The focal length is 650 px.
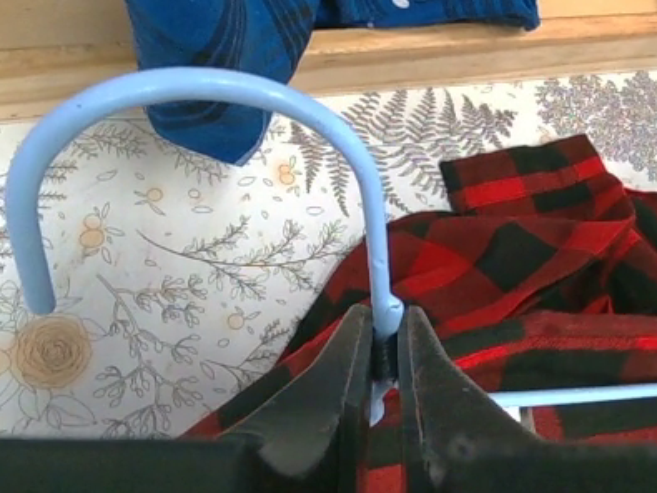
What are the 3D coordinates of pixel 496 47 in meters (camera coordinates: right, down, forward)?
(0.106, -0.126, 0.400)

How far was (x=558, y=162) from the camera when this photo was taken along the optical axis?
1.348ft

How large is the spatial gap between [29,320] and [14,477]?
0.358 metres

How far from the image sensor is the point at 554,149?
0.420 m

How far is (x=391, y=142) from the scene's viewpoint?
1.380 ft

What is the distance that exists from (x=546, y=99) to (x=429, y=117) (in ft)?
0.296

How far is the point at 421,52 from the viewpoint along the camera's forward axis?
0.393 m

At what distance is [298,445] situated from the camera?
0.242ft

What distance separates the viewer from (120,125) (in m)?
0.402

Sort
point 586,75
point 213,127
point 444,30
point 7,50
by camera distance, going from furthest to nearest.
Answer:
1. point 586,75
2. point 444,30
3. point 7,50
4. point 213,127

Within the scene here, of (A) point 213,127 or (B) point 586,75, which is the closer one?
(A) point 213,127

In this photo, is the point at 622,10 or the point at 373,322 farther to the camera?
the point at 622,10

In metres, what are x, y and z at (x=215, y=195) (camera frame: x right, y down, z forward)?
(-0.067, -0.030, 0.396)

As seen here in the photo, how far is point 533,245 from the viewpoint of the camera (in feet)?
1.148

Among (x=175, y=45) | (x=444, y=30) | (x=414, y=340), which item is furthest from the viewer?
(x=444, y=30)

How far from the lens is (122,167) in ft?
1.294

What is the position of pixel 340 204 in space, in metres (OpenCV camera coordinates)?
(0.008, -0.026, 0.403)

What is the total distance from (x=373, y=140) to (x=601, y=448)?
39.5 cm

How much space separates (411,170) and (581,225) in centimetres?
11.5

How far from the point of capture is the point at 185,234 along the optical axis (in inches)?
15.22

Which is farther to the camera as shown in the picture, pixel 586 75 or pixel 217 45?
pixel 586 75

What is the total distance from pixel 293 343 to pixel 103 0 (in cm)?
24.8

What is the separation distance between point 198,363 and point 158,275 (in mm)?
55
